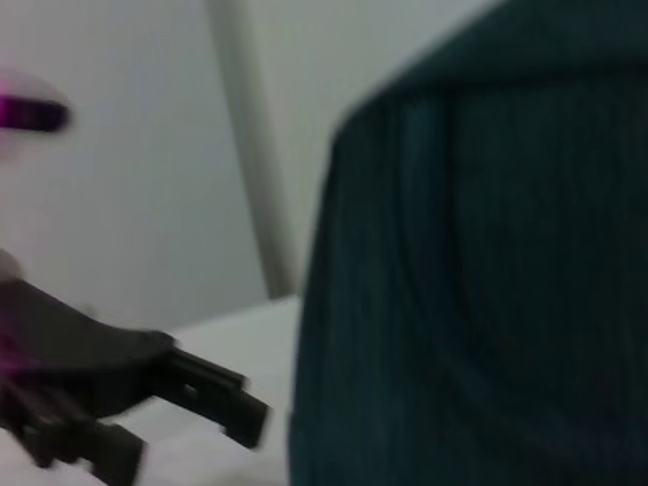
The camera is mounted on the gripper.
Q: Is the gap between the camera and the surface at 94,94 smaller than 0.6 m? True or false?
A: false
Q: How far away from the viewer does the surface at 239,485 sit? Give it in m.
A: approximately 0.49 m
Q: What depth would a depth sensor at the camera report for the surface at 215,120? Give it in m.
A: approximately 1.40 m
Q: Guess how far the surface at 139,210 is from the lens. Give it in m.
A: approximately 1.42 m
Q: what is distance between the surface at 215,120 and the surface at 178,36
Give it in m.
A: approximately 0.13 m
